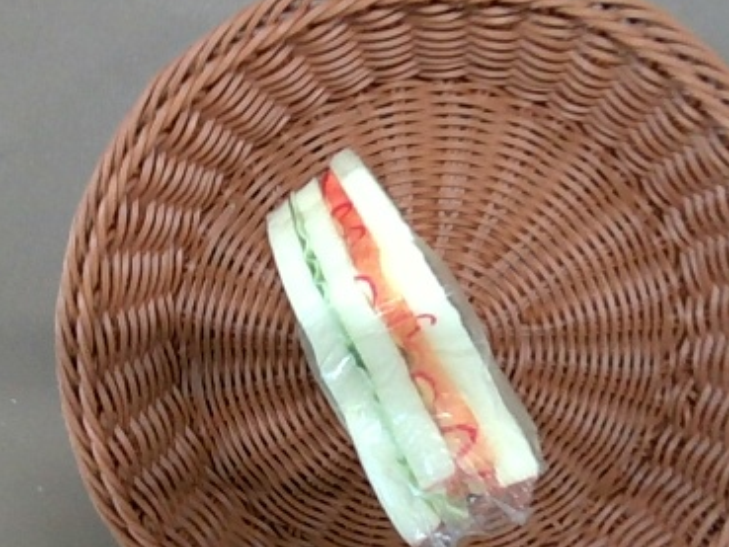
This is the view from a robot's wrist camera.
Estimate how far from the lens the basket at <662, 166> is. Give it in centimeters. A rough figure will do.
30 cm
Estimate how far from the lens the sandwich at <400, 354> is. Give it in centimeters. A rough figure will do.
24 cm
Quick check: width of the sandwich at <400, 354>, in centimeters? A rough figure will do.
5 cm
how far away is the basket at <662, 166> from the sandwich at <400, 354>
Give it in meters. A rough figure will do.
0.14 m
